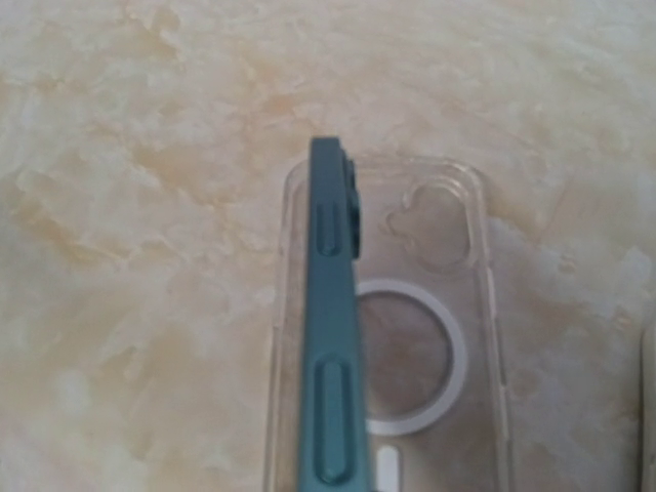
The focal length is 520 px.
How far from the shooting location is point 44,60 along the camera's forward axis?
25.7 centimetres

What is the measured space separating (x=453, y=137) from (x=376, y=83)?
46 millimetres

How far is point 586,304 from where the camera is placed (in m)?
0.18

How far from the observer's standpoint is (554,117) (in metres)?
0.23

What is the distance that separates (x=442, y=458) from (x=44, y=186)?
7.67 inches

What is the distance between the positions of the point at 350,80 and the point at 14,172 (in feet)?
0.53

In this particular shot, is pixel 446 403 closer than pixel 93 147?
Yes

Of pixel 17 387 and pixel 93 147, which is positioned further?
pixel 93 147

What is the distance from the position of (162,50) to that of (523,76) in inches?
7.25

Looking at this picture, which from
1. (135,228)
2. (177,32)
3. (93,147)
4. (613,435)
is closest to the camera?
(613,435)

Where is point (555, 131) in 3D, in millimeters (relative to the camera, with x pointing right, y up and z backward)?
(106, 52, -225)

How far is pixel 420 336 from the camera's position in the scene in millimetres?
178

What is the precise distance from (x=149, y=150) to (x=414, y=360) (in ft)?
0.47

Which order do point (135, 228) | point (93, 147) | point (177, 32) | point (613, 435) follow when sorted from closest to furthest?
point (613, 435) < point (135, 228) < point (93, 147) < point (177, 32)

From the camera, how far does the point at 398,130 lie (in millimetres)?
225

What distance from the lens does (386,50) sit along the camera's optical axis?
0.826 ft

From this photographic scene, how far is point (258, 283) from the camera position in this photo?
18.9 centimetres

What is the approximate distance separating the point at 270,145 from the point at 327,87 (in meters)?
0.04

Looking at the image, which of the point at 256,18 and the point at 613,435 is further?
the point at 256,18

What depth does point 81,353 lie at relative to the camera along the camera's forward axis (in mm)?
176

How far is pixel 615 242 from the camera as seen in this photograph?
0.20 meters

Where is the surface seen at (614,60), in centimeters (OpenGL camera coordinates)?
(15.7, 10.0, -25.1)

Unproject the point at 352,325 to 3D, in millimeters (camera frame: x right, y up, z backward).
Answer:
(4, -12, -76)
